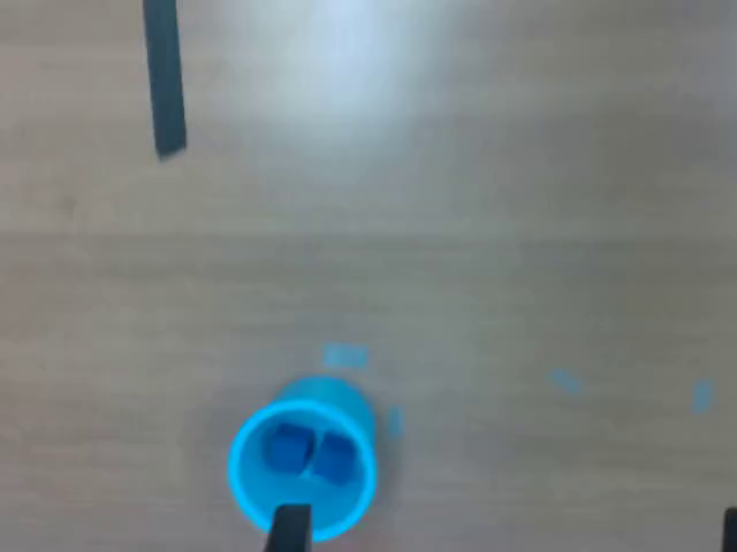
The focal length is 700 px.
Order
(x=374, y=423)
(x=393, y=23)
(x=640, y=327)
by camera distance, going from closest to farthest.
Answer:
(x=393, y=23)
(x=640, y=327)
(x=374, y=423)

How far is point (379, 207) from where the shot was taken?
49.3cm

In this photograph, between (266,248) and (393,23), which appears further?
(266,248)

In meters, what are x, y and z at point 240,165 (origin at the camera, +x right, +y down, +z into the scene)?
(-0.090, -0.080, 0.497)

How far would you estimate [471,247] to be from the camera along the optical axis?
1.616 ft

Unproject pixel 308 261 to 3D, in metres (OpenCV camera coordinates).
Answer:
(-0.043, -0.012, 0.509)

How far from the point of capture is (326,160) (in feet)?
1.606

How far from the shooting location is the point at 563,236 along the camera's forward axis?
48.3cm

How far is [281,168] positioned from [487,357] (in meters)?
0.200

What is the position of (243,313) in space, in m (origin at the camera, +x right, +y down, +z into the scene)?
(-0.092, 0.026, 0.524)

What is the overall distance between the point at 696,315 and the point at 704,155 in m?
0.108

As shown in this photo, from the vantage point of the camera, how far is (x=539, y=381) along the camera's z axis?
1.673ft

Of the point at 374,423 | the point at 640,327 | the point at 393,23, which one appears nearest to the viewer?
the point at 393,23

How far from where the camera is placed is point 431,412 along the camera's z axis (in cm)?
52.6

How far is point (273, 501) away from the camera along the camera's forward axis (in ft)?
1.648

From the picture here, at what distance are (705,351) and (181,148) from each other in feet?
1.284

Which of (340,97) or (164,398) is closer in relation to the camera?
(340,97)

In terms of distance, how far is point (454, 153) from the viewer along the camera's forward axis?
0.478m

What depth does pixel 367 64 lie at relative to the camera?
1.543ft

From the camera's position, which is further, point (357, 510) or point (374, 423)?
point (374, 423)

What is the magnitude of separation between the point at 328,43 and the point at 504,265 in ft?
0.632

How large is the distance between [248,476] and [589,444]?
246 mm

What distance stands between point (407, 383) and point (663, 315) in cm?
18.5
